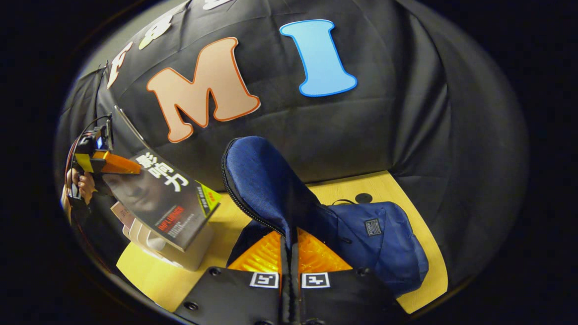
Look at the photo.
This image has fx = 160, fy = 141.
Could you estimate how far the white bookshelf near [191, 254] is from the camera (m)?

Roughly 0.320 metres.

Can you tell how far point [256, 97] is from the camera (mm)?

Looks like 395 millimetres.

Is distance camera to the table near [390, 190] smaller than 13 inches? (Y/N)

N

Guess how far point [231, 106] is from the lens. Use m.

0.413 metres.

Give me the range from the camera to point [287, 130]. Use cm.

44.4 centimetres from the camera.

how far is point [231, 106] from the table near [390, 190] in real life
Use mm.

Straight line: 562 millimetres.

